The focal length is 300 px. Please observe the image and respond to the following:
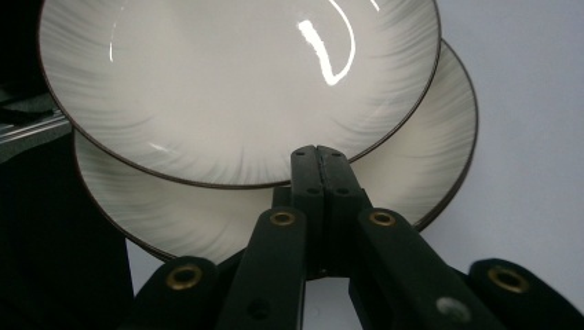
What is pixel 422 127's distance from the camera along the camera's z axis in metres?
0.129

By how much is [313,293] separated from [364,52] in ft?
0.436

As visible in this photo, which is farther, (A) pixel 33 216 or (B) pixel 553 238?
(A) pixel 33 216

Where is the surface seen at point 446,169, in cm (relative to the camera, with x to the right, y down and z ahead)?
(6.1, 0.2, 11.6)

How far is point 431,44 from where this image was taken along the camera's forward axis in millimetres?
138

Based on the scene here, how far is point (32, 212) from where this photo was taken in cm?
22.7

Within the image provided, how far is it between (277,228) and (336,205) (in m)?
0.018

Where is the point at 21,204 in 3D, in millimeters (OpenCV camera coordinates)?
(-210, 31, 231)

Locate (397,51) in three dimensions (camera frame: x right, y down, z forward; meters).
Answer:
(0.057, -0.061, 0.160)

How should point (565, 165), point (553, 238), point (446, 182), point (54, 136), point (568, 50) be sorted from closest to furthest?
point (446, 182), point (553, 238), point (565, 165), point (568, 50), point (54, 136)

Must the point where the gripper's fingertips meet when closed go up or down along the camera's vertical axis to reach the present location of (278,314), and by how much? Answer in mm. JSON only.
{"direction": "down", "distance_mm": 17}

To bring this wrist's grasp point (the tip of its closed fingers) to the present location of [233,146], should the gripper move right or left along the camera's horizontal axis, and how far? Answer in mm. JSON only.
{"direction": "left", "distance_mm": 38}

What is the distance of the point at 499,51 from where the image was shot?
0.206m

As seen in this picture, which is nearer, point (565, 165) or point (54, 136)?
point (565, 165)

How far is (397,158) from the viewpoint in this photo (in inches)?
4.95

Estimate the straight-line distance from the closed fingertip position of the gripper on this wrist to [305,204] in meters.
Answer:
0.036

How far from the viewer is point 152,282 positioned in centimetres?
5.5

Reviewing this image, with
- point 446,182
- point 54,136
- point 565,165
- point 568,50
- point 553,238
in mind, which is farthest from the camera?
point 54,136

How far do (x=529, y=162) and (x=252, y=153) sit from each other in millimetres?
144

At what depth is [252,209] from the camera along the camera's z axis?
0.120 metres

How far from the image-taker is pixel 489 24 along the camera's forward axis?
224mm

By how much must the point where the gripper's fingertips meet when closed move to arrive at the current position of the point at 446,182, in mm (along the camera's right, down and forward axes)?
(49, 0, -2)

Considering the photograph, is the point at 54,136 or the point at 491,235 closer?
the point at 491,235

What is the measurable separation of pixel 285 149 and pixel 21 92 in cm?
162.4

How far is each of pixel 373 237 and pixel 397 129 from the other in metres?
0.075

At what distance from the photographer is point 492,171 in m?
0.153

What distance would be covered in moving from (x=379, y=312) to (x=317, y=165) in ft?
0.151
